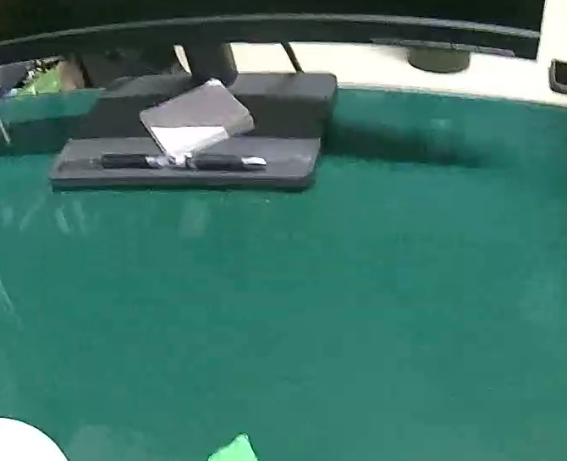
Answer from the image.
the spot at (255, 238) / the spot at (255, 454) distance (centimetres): 17.3
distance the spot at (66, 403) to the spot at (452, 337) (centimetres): 23.8
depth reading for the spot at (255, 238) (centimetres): 44.8
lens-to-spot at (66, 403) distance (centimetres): 35.4
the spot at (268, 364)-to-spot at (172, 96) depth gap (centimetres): 22.7
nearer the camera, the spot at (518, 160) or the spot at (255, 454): spot at (255, 454)
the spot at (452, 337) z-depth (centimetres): 36.4
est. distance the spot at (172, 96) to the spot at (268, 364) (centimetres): 32.4
